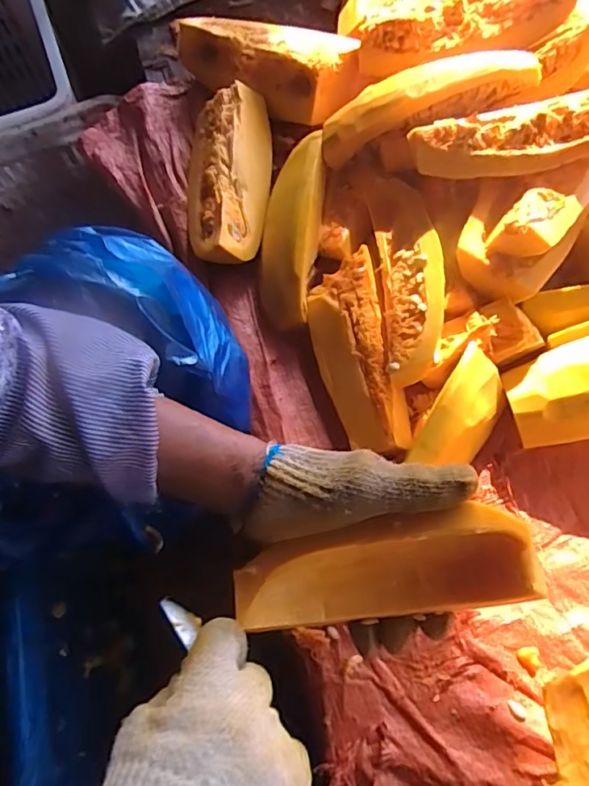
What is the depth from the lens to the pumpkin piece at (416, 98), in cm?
48.0
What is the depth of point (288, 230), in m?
0.478
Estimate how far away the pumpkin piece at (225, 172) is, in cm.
53.1
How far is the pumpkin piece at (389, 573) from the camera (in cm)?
32.9
